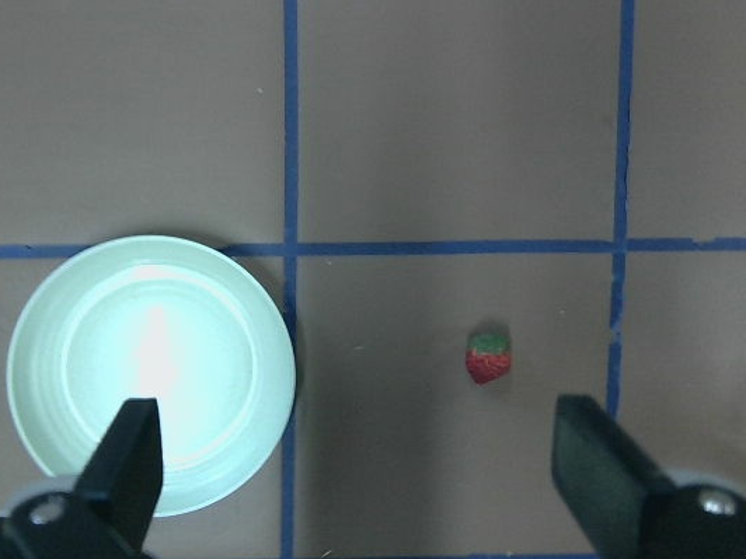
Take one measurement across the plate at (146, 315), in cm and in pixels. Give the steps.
Physical size ≈ 19.4 cm
Edge pixels: (19, 320), (287, 420)
Apparent size = √((287 - 19)² + (420 - 320)²) = 286 px
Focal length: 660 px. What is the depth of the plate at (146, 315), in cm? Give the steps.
Depth = focal length · physical size / apparent size = 660 · 19.4 / 286 = 44.8 cm
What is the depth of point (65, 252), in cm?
46.6
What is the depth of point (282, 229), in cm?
46.9
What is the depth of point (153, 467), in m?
0.140
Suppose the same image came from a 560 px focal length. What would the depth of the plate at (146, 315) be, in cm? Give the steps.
Depth = focal length · physical size / apparent size = 560 · 19.4 / 286 = 38.0 cm
